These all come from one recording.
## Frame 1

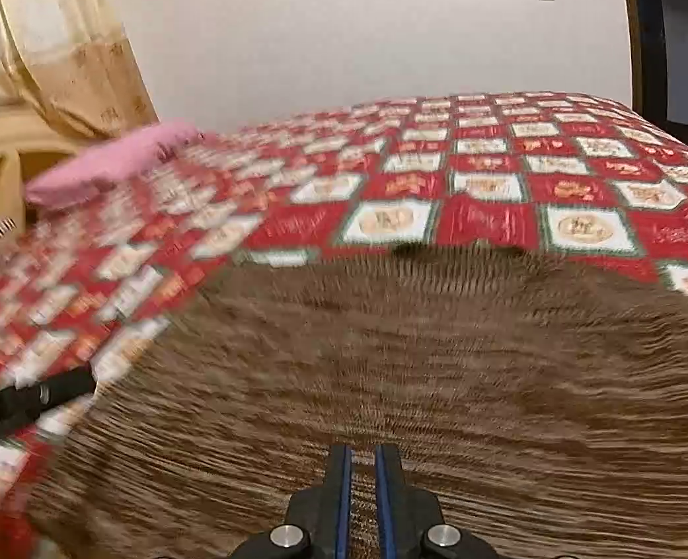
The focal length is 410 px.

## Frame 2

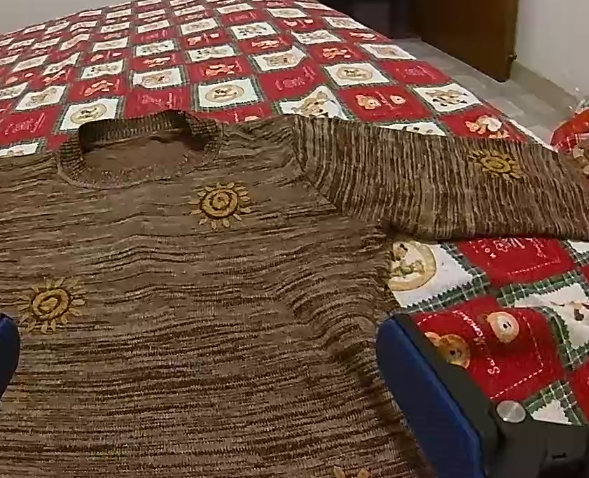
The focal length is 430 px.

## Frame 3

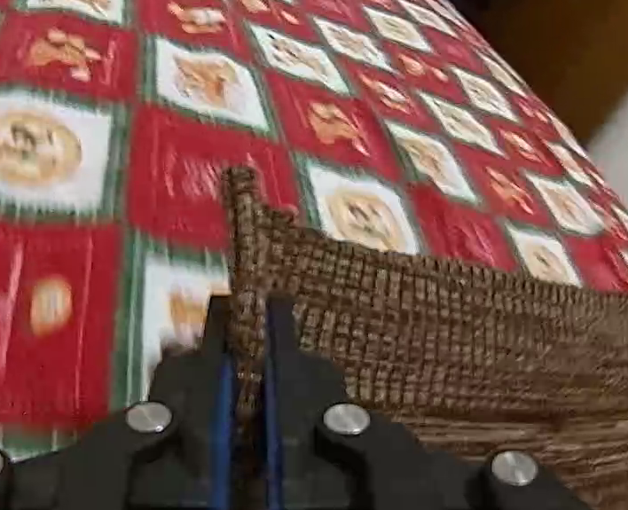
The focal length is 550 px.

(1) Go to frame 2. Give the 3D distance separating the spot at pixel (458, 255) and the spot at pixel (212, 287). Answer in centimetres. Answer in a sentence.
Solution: They're about 18.0 cm apart.
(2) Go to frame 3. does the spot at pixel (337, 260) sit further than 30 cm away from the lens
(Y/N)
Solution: N
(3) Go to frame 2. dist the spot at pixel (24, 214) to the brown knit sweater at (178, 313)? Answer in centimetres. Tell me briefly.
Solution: About 20.7 cm.
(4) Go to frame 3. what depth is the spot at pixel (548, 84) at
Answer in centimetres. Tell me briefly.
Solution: Looks like 232.2 cm.
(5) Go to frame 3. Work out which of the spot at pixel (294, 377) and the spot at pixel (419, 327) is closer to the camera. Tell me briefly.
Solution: The spot at pixel (294, 377).
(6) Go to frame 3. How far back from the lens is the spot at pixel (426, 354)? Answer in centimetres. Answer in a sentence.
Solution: It's roughly 16.4 cm from the lens.
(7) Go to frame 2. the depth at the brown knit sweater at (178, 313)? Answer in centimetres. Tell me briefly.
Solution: Maybe 27.1 cm.
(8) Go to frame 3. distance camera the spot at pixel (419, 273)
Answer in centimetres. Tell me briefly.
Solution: Roughly 17.9 cm from the viewpoint.
